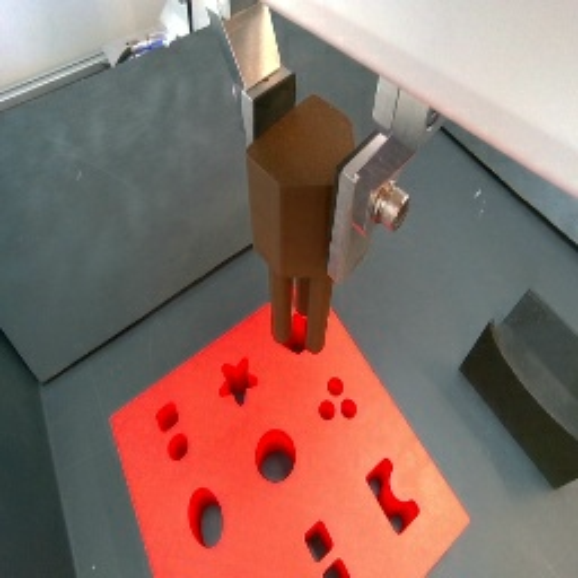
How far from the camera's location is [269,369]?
34.8cm

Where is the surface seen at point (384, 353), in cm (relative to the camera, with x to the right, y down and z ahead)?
(11.9, 5.4, 40.9)

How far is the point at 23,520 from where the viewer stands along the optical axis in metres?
0.293

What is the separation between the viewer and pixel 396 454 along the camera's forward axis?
31.0 centimetres

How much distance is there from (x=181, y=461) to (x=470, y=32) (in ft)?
1.032

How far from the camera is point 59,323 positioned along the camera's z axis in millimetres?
394

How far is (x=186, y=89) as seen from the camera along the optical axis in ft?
1.385

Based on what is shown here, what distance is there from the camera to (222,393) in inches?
13.67

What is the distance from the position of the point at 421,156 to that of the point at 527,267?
0.197 meters

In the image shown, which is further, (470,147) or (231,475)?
(470,147)

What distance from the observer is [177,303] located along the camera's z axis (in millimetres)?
444

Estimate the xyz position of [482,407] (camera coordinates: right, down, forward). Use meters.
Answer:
(0.216, 0.094, 0.378)

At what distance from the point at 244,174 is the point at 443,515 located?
355mm

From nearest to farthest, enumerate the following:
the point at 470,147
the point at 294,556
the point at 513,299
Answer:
1. the point at 294,556
2. the point at 513,299
3. the point at 470,147

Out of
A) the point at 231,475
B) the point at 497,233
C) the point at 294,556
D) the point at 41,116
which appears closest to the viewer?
the point at 294,556

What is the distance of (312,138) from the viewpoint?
13.6 cm

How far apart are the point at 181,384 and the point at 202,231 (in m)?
0.162

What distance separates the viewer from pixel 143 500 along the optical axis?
0.976 feet

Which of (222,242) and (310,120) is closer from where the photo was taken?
(310,120)

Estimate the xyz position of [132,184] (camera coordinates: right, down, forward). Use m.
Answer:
(-0.175, -0.094, 0.410)

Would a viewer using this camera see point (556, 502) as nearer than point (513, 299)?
Yes

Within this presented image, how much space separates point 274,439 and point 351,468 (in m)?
0.074

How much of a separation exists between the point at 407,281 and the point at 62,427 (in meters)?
0.422
